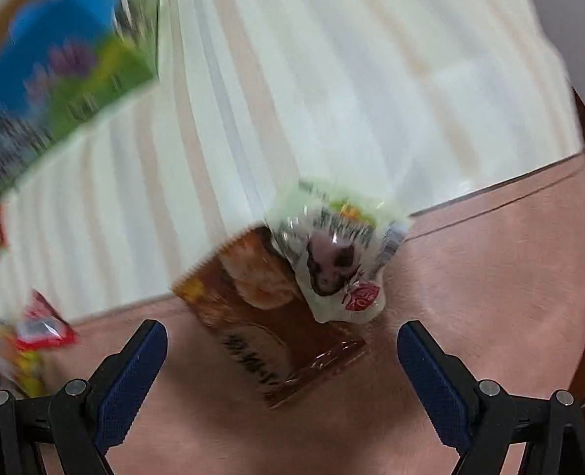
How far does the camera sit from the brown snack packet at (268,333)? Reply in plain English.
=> 0.140 m.
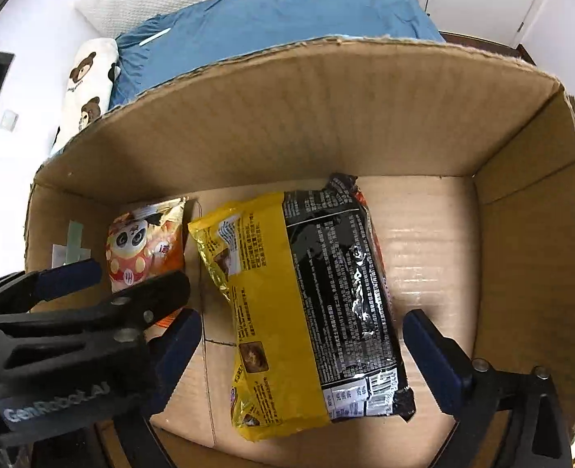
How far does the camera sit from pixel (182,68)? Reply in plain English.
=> 0.654 m.
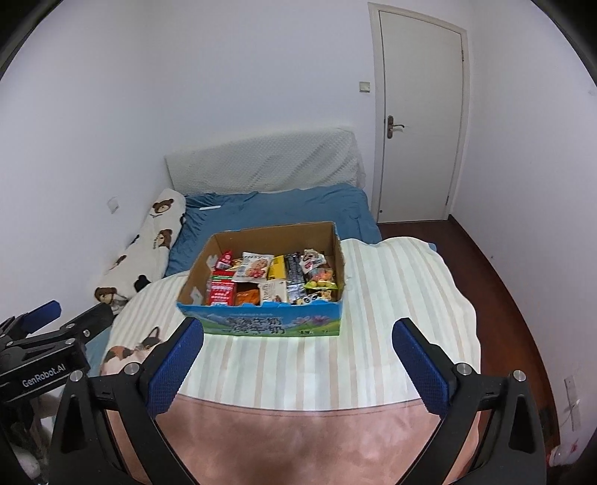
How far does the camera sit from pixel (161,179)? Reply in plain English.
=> 1.475 m.
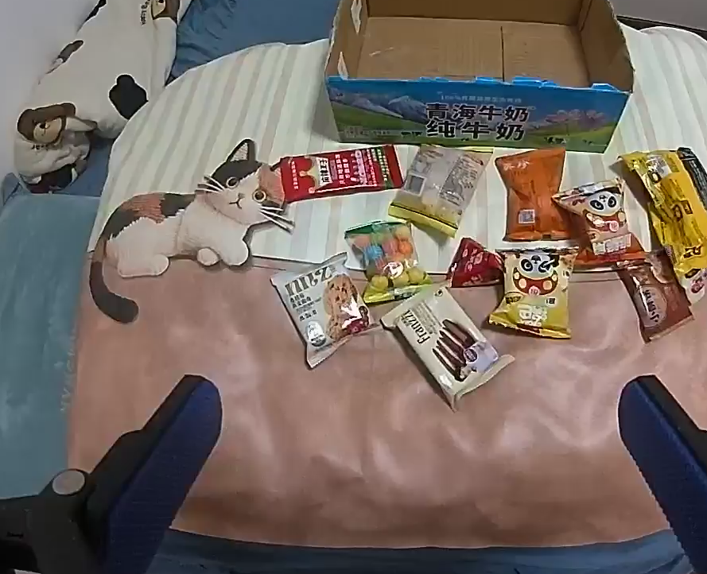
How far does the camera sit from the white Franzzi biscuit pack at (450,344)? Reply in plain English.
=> 0.505 m.
